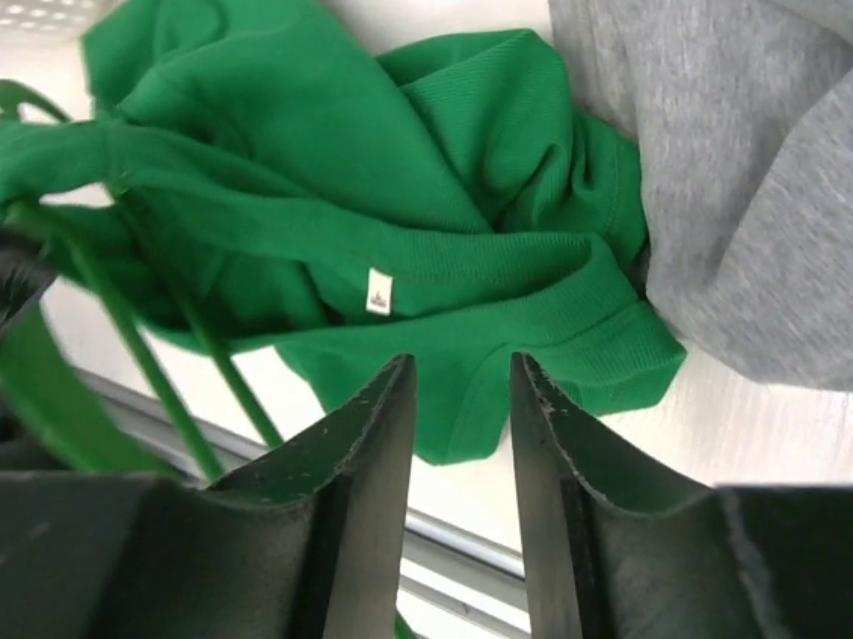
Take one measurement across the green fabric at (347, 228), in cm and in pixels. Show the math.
Real size ≈ 16.7 cm
Edges: (275, 346), (468, 34)
Size in the image = √((468 − 275)² + (346 − 34)²) = 367 px
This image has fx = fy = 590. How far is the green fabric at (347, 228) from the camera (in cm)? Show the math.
Distance from the camera = focal length × real size / size in the image = 590 × 16.7 / 367 = 26.8 cm
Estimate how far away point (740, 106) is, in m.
0.21
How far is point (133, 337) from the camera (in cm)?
21.0
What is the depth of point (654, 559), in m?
0.04
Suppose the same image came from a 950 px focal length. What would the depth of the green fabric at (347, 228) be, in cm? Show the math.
Distance from the camera = focal length × real size / size in the image = 950 × 16.7 / 367 = 43.2 cm
